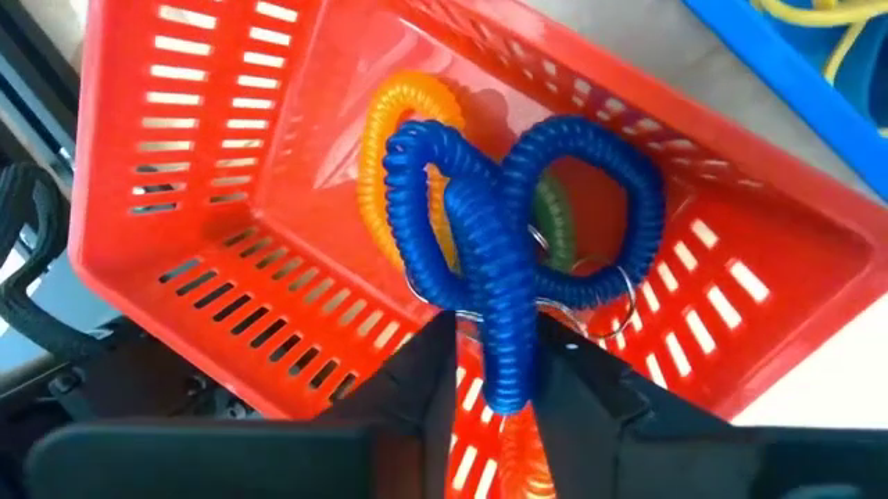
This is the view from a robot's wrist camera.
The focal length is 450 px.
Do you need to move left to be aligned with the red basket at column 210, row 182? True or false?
True
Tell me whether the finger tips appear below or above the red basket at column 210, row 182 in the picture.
The finger tips appear below the red basket at column 210, row 182 in the picture.
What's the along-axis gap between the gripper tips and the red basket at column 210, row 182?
Close to 0.048 m.
